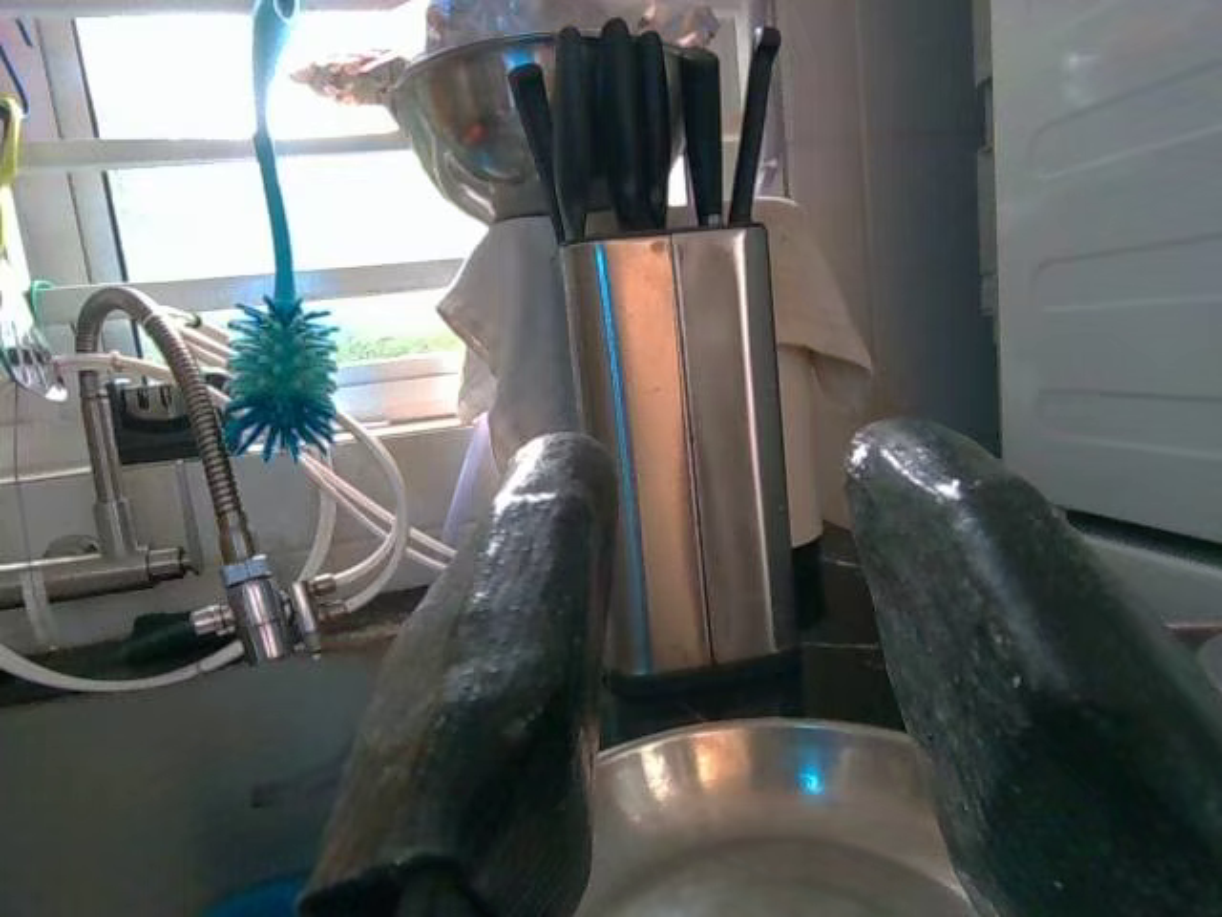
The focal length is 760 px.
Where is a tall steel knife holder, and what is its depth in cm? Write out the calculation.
Pixel: (673, 339)
Endpoints: (662, 235), (706, 670)
Span in pixels = √((706 − 662)² + (670 − 235)²) = 437 px
Actual span ≈ 22.0 cm
Depth = focal length × actual span / span in pixels = 760 × 22.0 / 437 = 38.3 cm
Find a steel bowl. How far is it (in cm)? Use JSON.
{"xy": [451, 100], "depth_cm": 44.9}
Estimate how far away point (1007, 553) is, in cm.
6.4
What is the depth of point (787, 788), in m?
0.244
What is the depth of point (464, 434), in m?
0.590
